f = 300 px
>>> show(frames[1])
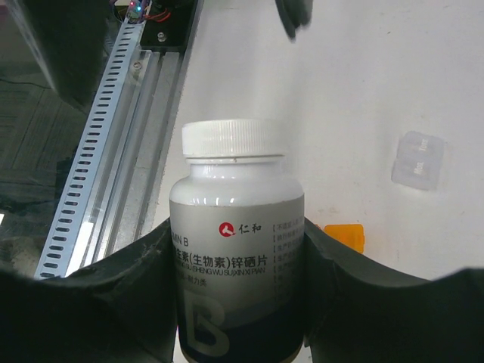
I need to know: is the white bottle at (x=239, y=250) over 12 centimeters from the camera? no
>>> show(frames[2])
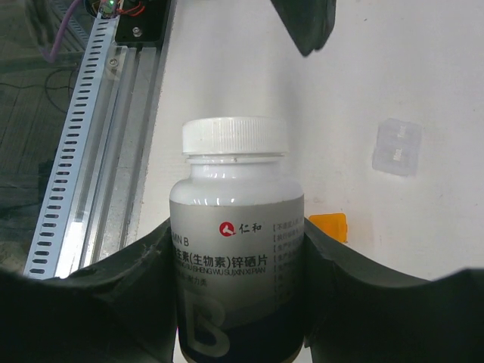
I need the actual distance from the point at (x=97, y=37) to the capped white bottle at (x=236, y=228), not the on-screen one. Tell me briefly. Best guess: 47.1 centimeters.
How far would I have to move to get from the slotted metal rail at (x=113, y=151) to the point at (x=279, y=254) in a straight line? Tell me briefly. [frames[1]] About 34.5 centimeters apart.
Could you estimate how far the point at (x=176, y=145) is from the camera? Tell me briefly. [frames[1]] Depth: 37.1 centimeters.
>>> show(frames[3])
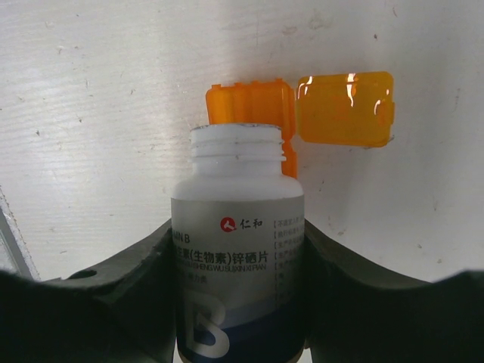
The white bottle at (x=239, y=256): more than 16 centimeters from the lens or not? no
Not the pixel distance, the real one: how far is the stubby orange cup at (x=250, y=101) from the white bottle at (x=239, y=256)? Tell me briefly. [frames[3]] Roughly 7.1 centimeters in a straight line.
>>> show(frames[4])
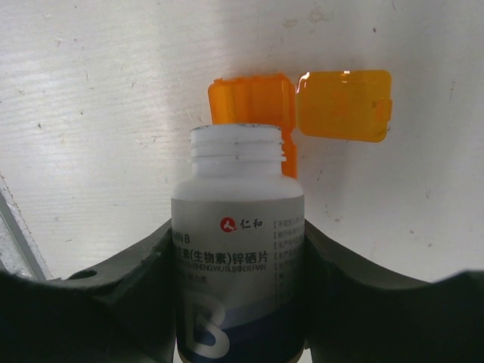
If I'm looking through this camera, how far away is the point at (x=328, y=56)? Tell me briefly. Approximately 14.5 centimeters.
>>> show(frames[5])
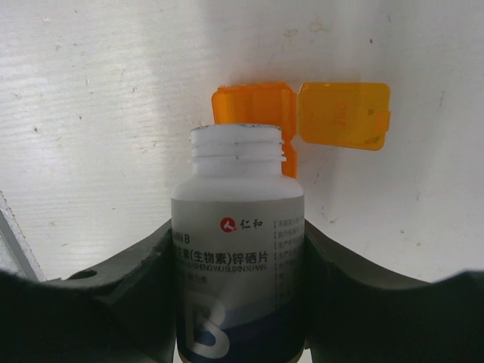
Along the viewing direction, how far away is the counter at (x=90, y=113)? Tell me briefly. 16.5 centimeters.
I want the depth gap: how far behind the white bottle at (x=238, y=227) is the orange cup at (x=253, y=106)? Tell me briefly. Around 4.6 centimeters, I think.
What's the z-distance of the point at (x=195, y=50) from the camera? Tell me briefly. Somewhere near 14.9 centimeters.
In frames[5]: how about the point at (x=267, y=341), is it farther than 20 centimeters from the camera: no
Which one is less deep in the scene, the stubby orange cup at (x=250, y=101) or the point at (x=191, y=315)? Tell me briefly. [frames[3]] The point at (x=191, y=315), it seems.
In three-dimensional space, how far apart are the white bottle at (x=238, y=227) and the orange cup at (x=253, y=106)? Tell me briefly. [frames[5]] Looks like 6.8 centimeters.
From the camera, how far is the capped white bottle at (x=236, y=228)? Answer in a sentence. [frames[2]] That's 9.1 centimeters.
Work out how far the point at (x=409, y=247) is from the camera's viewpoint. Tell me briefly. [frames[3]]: Depth: 17.5 centimeters.
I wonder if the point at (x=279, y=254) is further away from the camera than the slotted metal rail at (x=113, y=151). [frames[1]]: no
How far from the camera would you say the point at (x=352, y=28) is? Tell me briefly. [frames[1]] Depth: 40.7 centimeters.
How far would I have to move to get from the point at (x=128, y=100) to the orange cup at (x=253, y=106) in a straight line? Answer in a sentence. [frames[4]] I'd say 7.4 centimeters.
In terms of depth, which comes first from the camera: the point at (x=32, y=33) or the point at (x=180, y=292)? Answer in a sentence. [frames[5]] The point at (x=180, y=292) is in front.
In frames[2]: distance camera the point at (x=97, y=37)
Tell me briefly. About 43.8 centimeters.
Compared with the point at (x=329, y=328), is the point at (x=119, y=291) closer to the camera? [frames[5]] yes
